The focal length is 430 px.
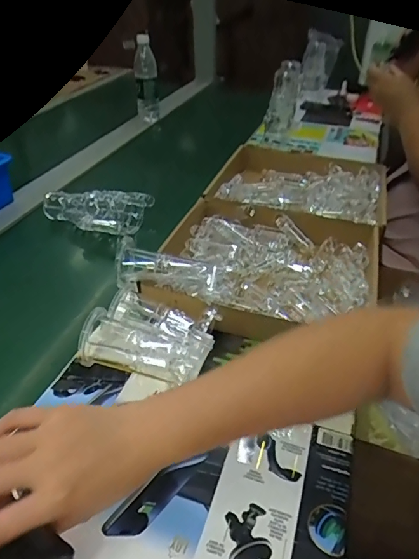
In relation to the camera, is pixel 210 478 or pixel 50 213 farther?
pixel 50 213

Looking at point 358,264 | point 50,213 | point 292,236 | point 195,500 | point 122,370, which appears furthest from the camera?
point 50,213

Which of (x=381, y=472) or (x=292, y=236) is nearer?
(x=381, y=472)

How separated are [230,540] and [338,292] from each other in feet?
1.136

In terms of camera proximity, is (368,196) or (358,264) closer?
(358,264)

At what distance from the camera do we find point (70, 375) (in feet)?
1.689

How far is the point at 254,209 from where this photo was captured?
0.767 meters

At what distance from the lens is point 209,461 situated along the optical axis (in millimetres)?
428

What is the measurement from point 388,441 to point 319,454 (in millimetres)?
241

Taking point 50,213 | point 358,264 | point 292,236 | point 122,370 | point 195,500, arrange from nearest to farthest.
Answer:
point 195,500 < point 122,370 < point 358,264 < point 292,236 < point 50,213

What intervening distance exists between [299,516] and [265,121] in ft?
3.282

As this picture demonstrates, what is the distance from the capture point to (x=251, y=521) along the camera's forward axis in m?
0.385

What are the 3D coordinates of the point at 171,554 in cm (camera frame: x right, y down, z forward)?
(-3.2, 23.1, 36.3)

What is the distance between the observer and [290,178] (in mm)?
953

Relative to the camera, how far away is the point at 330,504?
398 mm

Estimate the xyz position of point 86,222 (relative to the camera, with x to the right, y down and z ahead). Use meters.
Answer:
(-0.220, -0.103, 0.772)

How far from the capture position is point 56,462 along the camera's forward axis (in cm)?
30.1

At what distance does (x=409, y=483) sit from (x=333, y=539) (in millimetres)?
222

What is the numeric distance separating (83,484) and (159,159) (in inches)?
49.33

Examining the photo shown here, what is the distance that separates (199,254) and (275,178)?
347mm

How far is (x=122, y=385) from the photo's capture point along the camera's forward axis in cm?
51.2

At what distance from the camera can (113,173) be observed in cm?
132.4

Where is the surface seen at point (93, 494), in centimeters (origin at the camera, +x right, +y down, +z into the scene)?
(-8.2, 15.2, 30.6)
